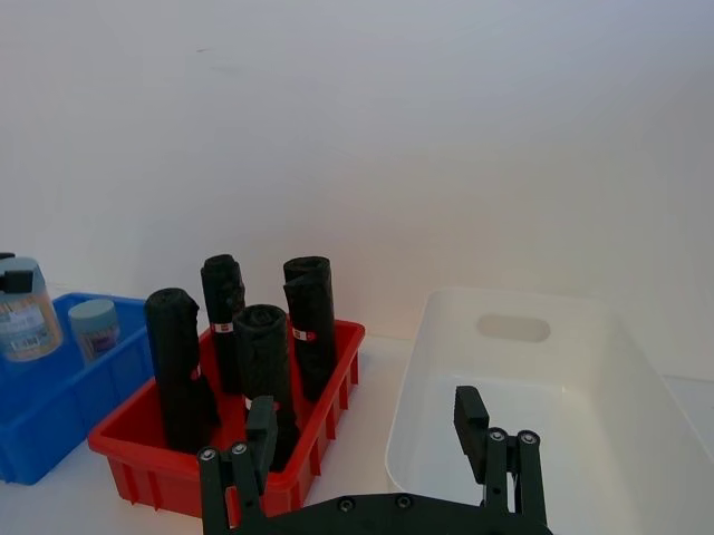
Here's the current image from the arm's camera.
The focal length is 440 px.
So how far away from us is point (320, 311) in this picture (mm)? Just the number.
446
So how far away from us is point (302, 64) in this picture (mm)? Just the number.
518
So how far away from us is point (372, 162) in this picture (mm)? Just the number.
538
So how far away from us is point (232, 192) in this picture (mm)? Just the number.
610
